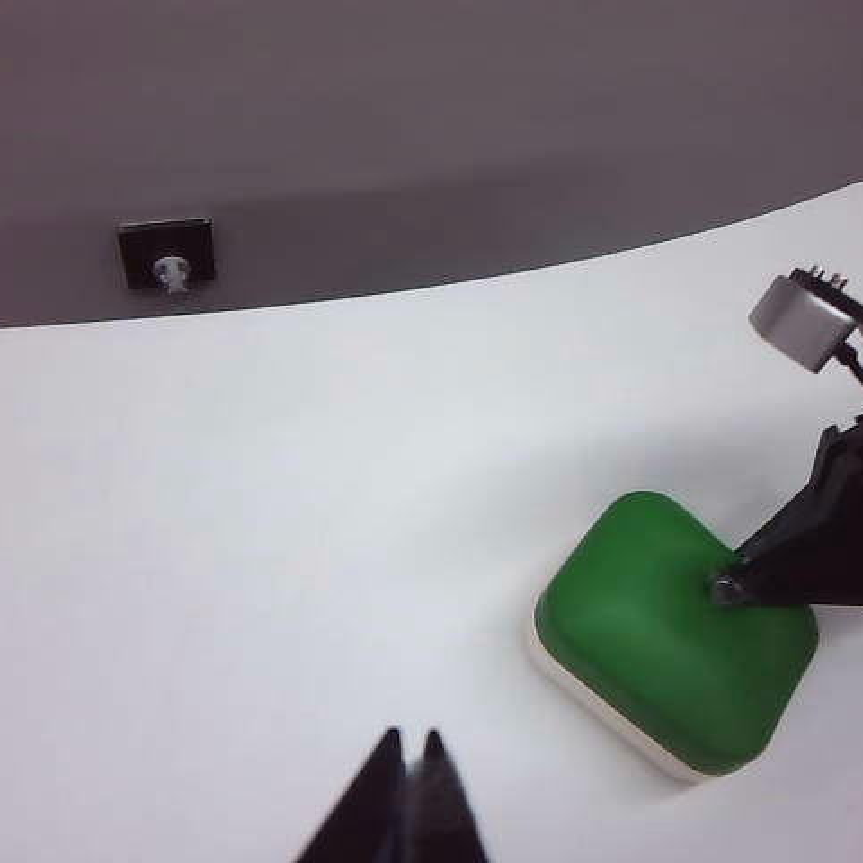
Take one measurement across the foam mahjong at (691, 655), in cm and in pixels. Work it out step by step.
True size ≈ 10.2 cm
Opposite edges: (569, 556), (777, 725)
Apparent size = √((777 - 569)² + (725 - 556)²) = 268 px
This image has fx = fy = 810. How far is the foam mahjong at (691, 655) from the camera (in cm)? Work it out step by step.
Distance = focal length × true size / apparent size = 810 × 10.2 / 268 = 30.8 cm
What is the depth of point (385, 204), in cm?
86.8
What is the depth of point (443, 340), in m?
0.45
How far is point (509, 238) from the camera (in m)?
0.98
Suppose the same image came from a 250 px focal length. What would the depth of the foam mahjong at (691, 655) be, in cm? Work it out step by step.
Distance = focal length × true size / apparent size = 250 × 10.2 / 268 = 9.5 cm
